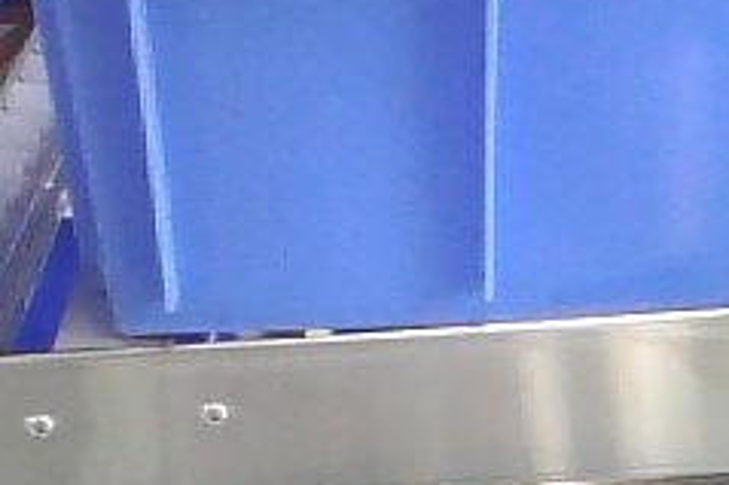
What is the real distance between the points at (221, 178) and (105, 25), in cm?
5.6
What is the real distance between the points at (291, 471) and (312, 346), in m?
0.051
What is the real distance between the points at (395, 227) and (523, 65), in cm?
6.7
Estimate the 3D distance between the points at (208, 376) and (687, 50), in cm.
18.7
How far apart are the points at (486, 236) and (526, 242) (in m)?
0.013
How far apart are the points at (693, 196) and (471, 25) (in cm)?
8.9
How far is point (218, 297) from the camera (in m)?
0.481
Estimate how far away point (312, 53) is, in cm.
44.2
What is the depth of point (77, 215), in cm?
48.4
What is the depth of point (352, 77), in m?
0.448
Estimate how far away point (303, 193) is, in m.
0.465
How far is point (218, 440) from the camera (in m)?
0.506
